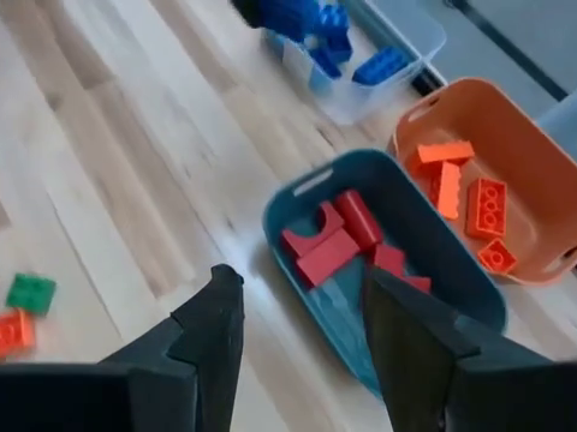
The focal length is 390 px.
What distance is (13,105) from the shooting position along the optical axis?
1.389 ft

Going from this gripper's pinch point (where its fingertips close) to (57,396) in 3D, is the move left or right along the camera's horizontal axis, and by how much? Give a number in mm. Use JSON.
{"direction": "left", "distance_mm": 25}

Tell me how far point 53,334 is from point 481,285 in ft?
1.271

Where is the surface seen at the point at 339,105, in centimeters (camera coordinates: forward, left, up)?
(45.9, -5.8, 12.9)

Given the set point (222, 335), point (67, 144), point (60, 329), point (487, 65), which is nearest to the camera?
point (222, 335)

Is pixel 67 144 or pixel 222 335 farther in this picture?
pixel 67 144

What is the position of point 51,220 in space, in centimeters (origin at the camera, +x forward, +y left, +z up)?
(38.3, 24.3, -0.4)

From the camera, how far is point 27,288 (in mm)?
340

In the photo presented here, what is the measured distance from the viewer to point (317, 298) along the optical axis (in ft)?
1.282

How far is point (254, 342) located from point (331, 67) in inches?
12.75

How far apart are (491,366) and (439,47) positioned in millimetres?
446

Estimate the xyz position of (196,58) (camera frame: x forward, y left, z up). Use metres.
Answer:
(0.484, 0.116, 0.198)

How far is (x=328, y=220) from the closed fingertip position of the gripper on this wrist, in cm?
28.9

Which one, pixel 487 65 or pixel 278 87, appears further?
pixel 487 65

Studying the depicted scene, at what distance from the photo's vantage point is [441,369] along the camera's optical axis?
0.224 ft

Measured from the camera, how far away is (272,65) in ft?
1.628

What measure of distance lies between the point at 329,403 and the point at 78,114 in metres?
0.407

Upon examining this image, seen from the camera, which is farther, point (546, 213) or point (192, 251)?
point (546, 213)

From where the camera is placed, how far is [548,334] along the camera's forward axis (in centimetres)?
41.4

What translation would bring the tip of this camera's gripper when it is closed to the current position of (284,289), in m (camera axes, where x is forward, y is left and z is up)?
(0.284, 0.008, -0.055)

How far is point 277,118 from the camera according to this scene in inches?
18.41

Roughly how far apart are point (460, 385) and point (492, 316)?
12.57 inches

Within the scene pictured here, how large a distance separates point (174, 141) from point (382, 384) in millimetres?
395

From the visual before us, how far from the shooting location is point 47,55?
0.453 metres

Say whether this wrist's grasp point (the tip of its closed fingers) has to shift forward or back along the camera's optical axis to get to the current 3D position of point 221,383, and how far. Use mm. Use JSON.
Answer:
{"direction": "back", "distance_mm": 25}

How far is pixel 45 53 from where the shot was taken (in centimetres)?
45.4

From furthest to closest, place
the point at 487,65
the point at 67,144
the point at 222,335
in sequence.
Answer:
the point at 487,65 > the point at 67,144 > the point at 222,335
